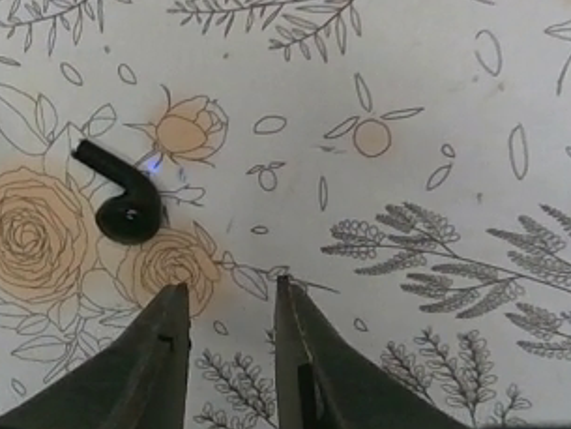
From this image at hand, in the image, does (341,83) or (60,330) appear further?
(60,330)

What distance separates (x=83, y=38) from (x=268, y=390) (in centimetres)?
10.6

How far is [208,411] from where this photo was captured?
0.675 feet

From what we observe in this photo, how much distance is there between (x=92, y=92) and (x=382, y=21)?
0.077 m

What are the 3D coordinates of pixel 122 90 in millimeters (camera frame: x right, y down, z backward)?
(-43, -32, -190)

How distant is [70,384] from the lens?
0.299ft

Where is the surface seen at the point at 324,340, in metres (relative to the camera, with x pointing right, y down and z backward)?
(0.006, 0.019, -0.111)

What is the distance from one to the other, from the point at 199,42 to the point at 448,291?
0.089 metres

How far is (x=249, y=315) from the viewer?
19.8 centimetres

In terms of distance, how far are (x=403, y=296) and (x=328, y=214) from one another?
0.094ft

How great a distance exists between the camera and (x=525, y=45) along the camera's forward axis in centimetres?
17.4

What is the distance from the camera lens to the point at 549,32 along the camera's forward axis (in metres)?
0.173

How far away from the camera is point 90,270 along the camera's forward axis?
202 mm

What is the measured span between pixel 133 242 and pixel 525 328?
0.102 metres

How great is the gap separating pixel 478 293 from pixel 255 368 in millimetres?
62

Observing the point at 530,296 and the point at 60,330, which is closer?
the point at 530,296

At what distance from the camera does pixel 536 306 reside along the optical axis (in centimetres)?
18.7

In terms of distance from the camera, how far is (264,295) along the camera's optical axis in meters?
0.196

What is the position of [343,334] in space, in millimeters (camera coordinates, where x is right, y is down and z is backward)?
(15, 31, -195)

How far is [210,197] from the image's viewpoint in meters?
0.193
